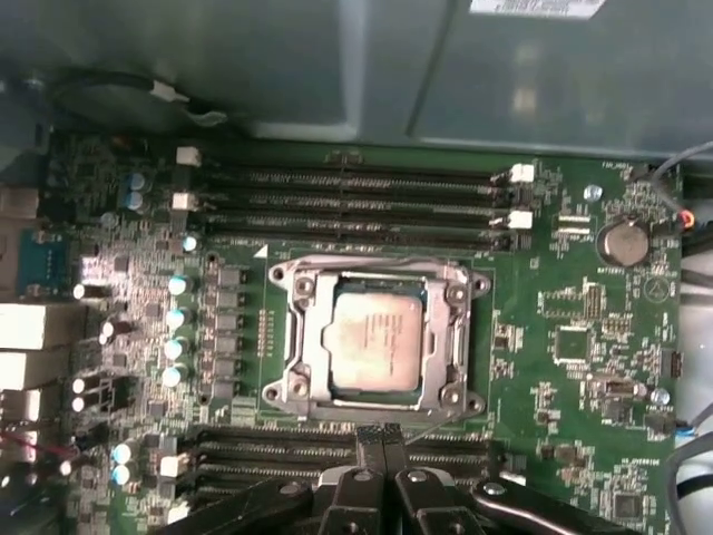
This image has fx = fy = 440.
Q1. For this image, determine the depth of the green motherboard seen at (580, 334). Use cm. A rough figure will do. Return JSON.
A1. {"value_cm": 21}

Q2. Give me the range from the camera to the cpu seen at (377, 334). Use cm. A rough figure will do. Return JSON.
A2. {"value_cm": 20}

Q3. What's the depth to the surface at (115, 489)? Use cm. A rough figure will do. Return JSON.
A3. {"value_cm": 20}

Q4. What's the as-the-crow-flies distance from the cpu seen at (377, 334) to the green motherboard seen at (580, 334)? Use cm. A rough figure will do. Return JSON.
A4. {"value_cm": 10}

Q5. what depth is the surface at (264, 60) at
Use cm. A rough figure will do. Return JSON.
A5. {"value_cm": 14}

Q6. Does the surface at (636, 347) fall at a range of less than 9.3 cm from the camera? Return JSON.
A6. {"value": false}

